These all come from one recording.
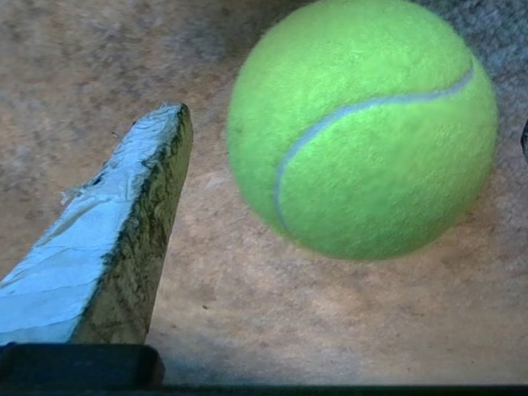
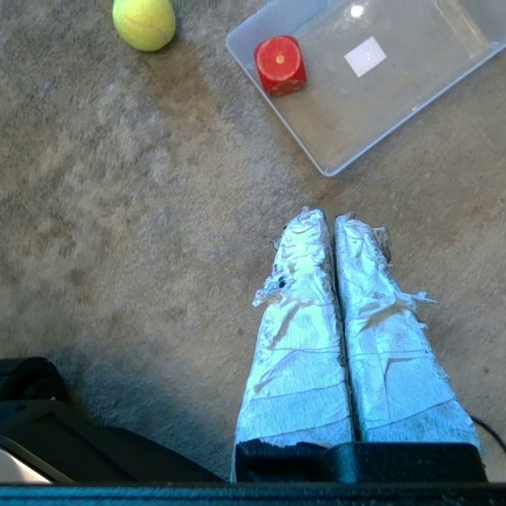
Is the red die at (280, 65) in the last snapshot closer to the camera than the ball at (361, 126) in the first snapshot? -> No.
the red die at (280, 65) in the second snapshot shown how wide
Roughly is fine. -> About 2 inches.
